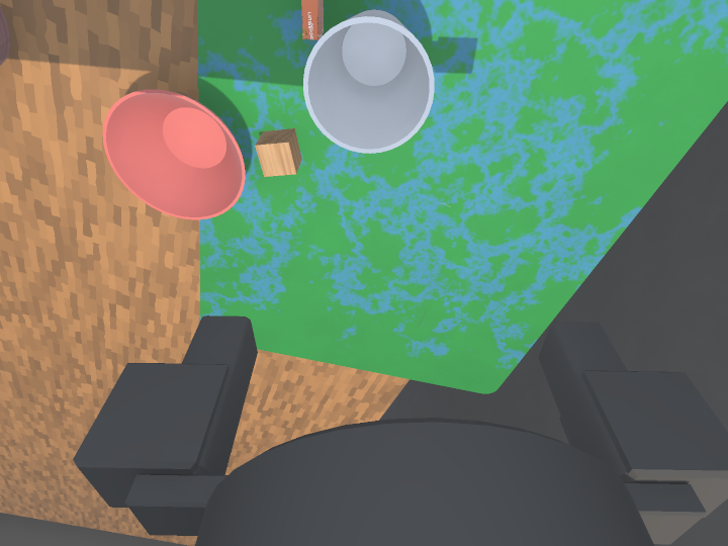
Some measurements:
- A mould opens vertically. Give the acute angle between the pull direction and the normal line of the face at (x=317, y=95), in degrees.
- 83°
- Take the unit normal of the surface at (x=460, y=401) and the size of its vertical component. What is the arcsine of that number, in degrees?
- 0°
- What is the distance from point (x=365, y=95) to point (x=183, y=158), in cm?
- 18.5 centimeters
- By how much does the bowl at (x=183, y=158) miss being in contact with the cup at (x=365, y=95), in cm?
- 8.6 centimeters
